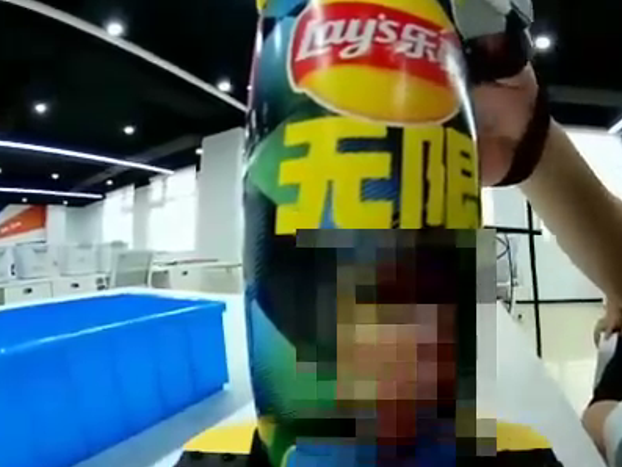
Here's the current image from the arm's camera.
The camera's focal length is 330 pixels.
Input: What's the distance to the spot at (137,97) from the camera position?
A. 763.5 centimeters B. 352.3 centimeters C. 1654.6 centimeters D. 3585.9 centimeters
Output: B.
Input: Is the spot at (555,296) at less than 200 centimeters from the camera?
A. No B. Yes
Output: A.
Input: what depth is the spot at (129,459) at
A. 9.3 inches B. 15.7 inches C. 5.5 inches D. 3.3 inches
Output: C.
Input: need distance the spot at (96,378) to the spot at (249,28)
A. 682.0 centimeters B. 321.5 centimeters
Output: B.
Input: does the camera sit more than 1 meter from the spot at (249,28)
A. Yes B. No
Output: A.
